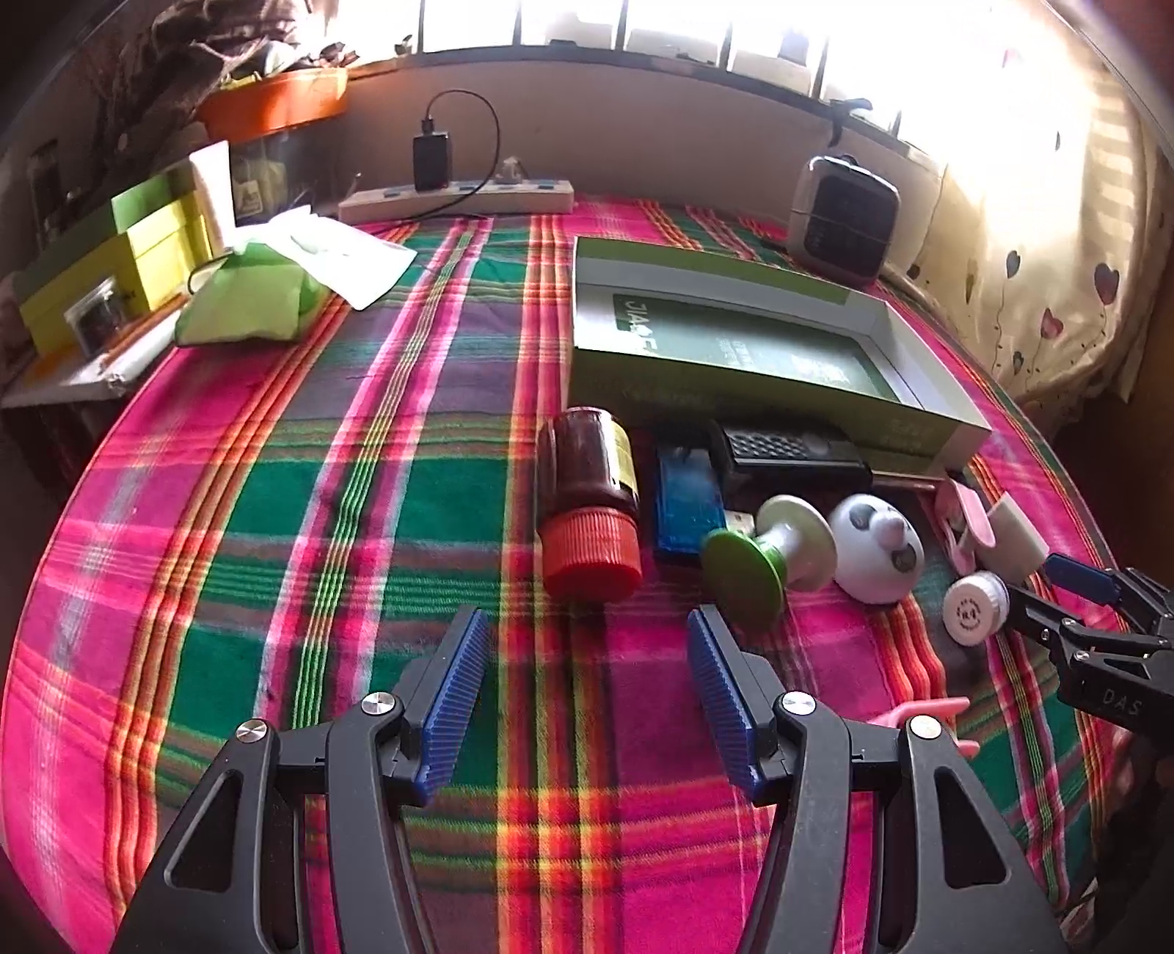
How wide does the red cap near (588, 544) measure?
About 26 millimeters.
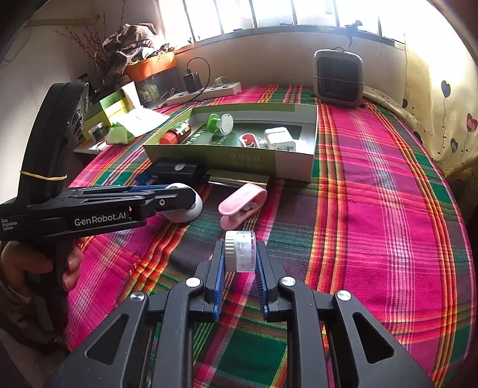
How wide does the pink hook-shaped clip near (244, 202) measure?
About 25 millimeters.
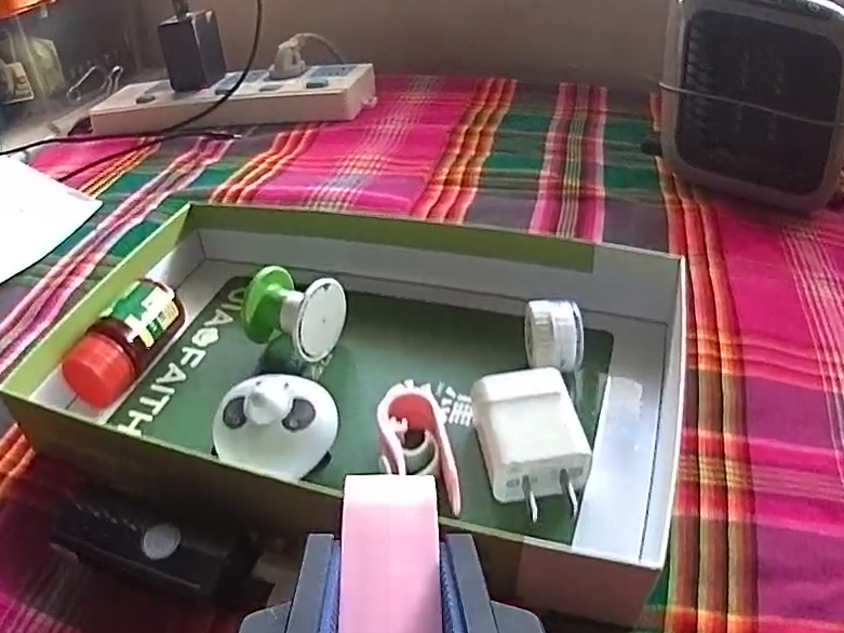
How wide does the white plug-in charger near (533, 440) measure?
About 34 millimeters.
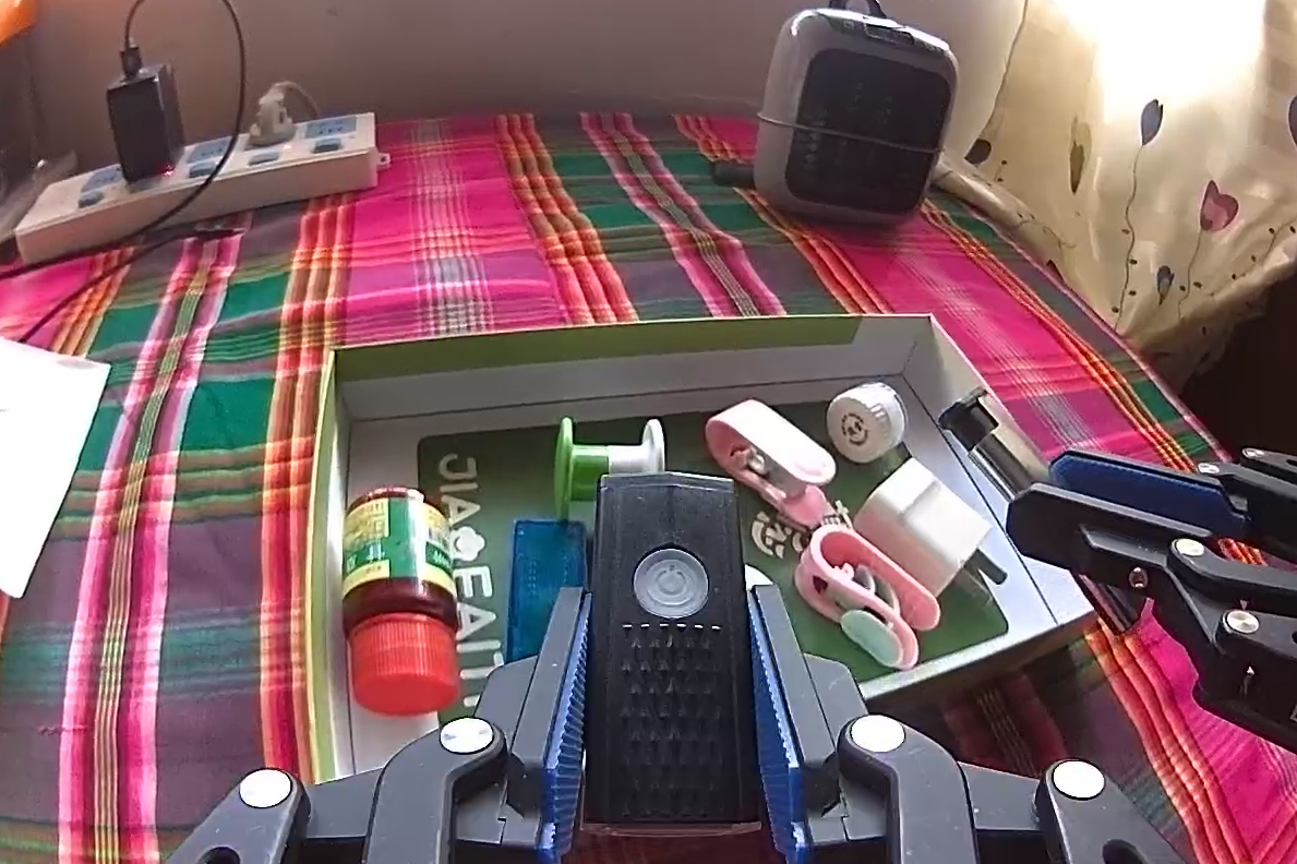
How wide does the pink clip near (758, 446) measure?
About 26 millimeters.
